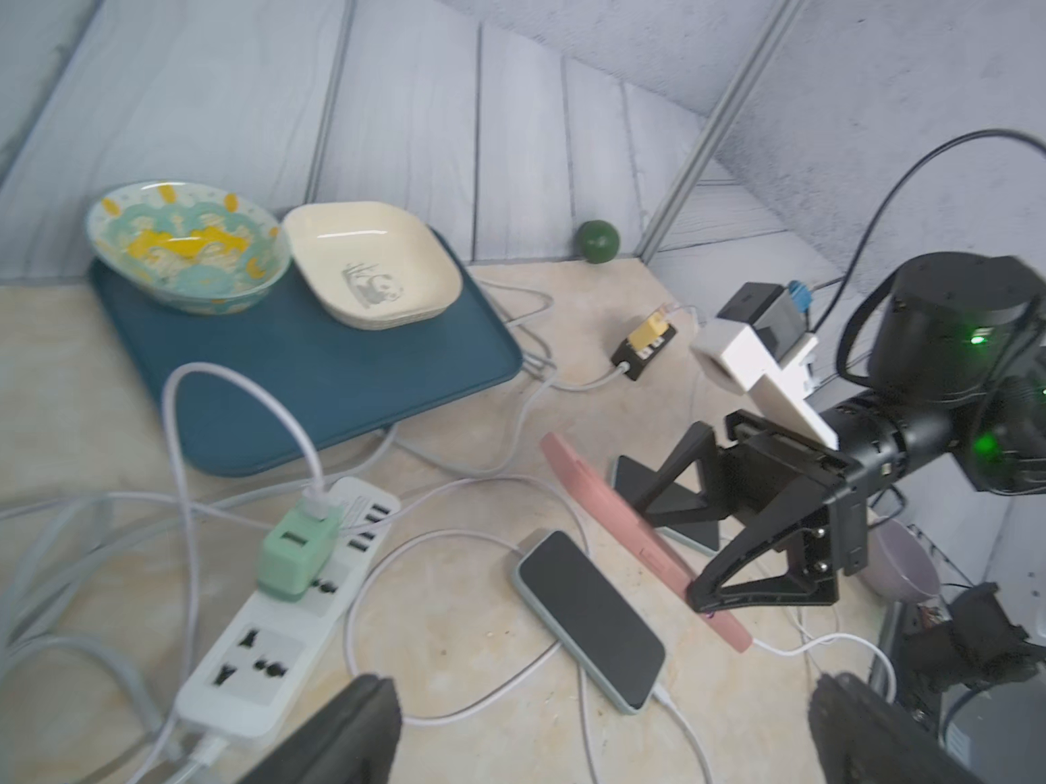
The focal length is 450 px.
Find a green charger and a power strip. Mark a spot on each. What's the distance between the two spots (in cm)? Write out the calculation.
Green charger: pixel (299, 544), depth: about 24.5 cm
Power strip: pixel (241, 689), depth: about 23.7 cm
Difference in the image plane: about 7.4 cm
Depth difference = 24.5 - 23.7 = 0.8 cm
Distance = sqrt(difference in the image plane^2 + depth difference^2) = sqrt(7.4^2 + 0.8^2) = 7.4 cm
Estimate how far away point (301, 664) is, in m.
0.255
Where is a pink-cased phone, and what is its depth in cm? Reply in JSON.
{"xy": [583, 482], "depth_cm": 21.9}
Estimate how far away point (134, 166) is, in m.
0.343
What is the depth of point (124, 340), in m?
0.322
